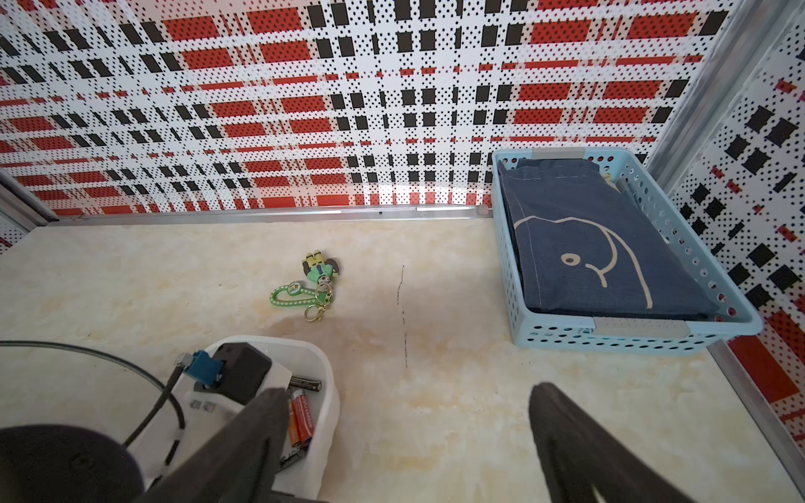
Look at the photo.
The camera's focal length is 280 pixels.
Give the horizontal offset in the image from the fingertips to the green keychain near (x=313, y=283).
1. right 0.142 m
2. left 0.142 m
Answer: 2. left 0.142 m
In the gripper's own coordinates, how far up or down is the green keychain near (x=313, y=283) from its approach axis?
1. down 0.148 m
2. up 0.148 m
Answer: 1. down 0.148 m
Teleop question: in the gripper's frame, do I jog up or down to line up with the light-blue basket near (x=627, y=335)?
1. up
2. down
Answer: 2. down
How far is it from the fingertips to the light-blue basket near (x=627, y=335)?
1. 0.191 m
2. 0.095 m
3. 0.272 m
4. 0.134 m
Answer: 3. 0.272 m
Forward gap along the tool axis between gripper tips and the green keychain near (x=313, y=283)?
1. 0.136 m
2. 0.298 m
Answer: 2. 0.298 m
